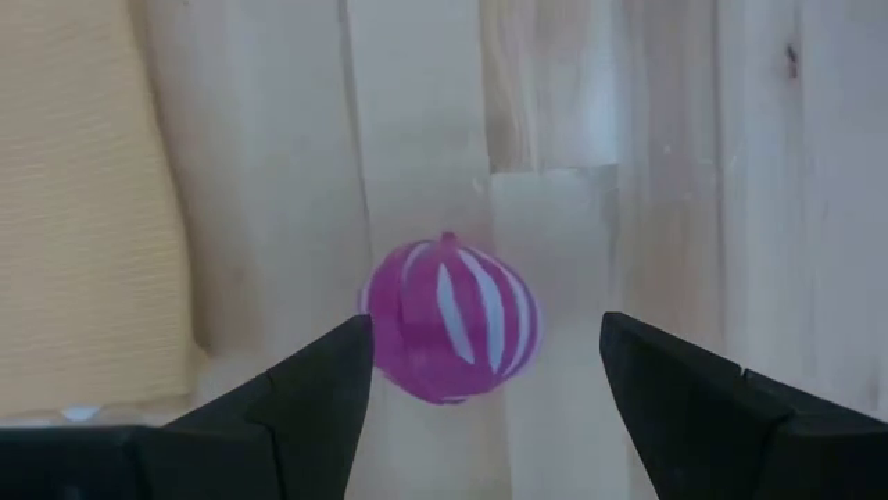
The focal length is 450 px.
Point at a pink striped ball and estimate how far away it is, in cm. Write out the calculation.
Pixel: (451, 306)
Edge pixels: (386, 259), (507, 380)
Apparent size = √((507 − 386)² + (380 − 259)²) = 171 px
Physical size ≈ 4.6 cm
Depth = focal length × physical size / apparent size = 450 × 4.6 / 171 = 12.1 cm
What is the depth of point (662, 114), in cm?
15.1
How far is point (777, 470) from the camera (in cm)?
5.7
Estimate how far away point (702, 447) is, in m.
0.071
